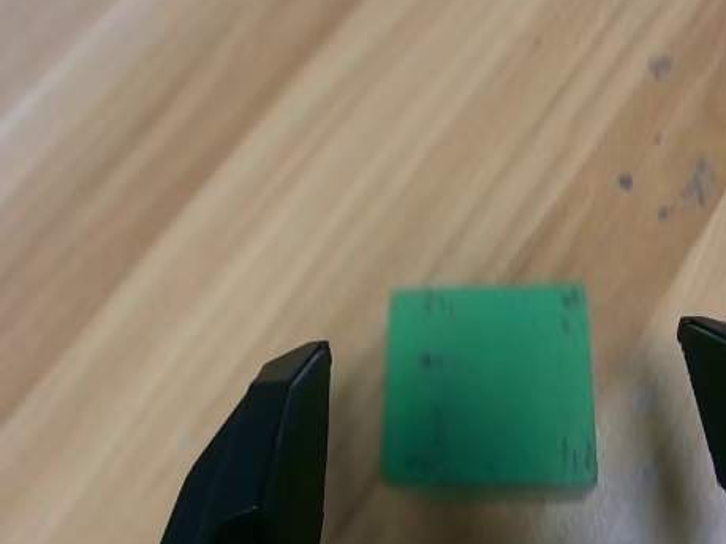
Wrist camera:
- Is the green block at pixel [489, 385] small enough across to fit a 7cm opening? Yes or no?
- Yes.
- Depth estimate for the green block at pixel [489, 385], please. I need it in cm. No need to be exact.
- ~12cm.
